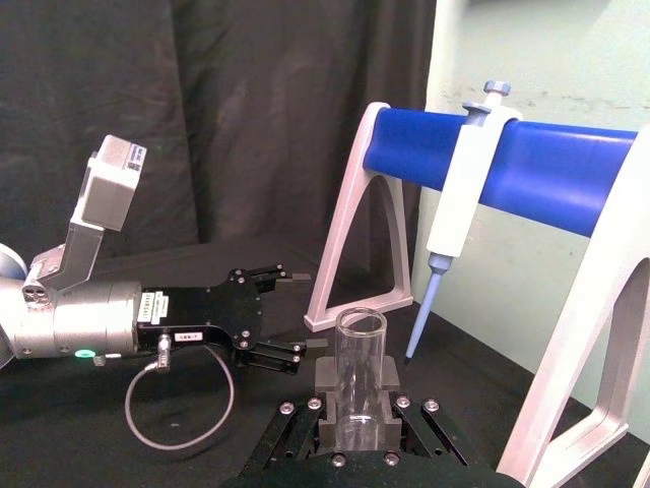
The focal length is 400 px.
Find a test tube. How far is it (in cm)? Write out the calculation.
Location: (360, 340)
Opposite edges: (337, 378), (381, 379)
Apparent span = sqrt((381 - 337)^2 + (379 - 378)^2) = 44 px
Physical span ≈ 1.6 cm
Depth = focal length * physical span / apparent span = 400 * 1.6 / 44 = 14.5 cm
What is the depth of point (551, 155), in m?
0.281
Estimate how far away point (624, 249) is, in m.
0.232
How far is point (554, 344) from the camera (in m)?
0.262
